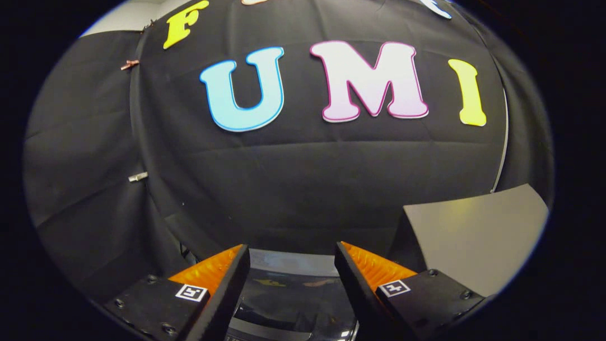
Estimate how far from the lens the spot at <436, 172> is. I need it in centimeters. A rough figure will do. About 50 cm.
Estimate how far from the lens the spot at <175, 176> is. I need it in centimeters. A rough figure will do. About 67 cm.
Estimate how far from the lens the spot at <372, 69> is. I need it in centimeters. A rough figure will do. About 43 cm.
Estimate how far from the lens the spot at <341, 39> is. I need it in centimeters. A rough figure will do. About 41 cm.
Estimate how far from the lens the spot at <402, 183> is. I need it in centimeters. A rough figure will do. About 54 cm.
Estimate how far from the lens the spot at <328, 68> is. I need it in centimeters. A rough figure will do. About 45 cm.
